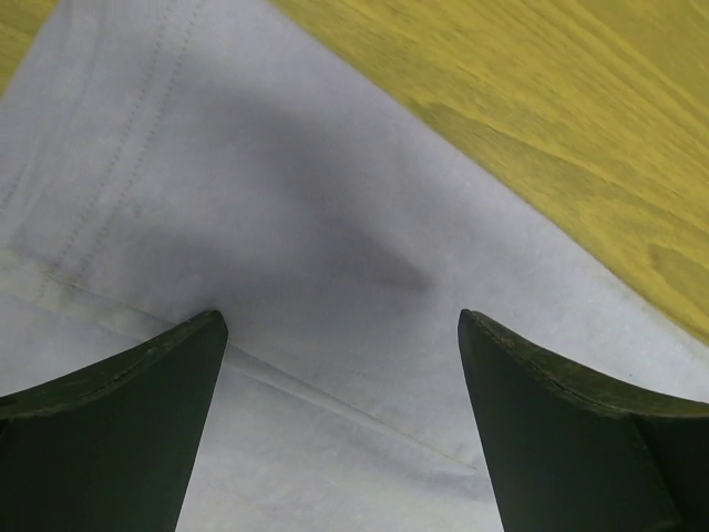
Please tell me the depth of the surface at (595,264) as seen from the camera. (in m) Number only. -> 0.178
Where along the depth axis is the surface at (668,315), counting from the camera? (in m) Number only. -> 0.194
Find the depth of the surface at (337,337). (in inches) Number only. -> 6.4
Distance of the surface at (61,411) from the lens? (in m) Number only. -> 0.070
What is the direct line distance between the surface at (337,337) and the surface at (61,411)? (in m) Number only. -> 0.102
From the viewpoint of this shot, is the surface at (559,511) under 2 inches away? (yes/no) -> no
